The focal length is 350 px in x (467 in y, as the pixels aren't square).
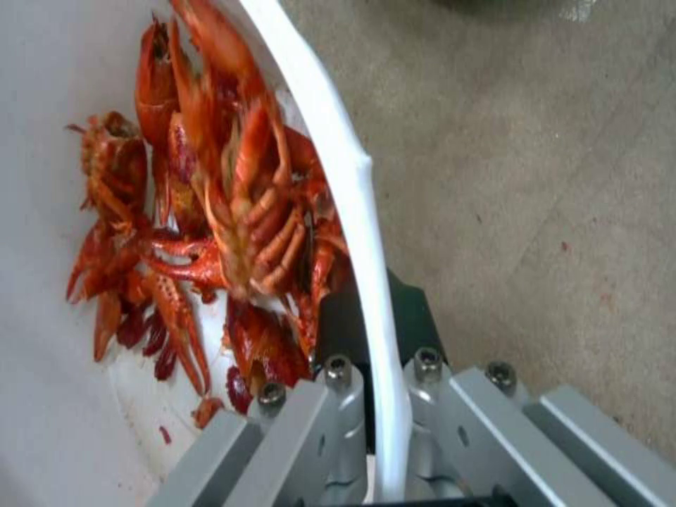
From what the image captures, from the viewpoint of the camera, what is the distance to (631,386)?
642 mm

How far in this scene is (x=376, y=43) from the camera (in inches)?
28.69

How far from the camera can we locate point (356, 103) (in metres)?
0.756

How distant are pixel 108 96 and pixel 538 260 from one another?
27.86 inches

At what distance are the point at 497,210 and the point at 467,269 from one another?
0.346 ft

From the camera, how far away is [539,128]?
0.643 metres

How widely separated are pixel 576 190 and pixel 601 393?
297 mm

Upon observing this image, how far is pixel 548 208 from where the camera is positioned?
2.135 feet

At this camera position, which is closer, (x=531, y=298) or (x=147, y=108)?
(x=147, y=108)

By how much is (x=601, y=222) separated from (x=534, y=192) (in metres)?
0.120

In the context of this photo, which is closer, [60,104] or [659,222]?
[60,104]

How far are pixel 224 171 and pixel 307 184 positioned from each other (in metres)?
0.039

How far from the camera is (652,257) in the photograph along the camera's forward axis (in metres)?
0.611

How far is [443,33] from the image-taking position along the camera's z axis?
68.3 cm

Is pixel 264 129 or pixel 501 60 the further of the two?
pixel 501 60

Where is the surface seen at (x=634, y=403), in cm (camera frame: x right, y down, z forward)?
(56.2, 21.3, 64.9)

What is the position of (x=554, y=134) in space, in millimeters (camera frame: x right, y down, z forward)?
(403, -169, 636)

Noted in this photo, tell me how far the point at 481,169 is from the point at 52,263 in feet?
2.221

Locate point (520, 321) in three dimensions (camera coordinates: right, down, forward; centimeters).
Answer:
(36.4, 10.1, 68.6)

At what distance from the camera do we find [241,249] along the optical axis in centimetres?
16.0

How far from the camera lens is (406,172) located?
28.86 inches
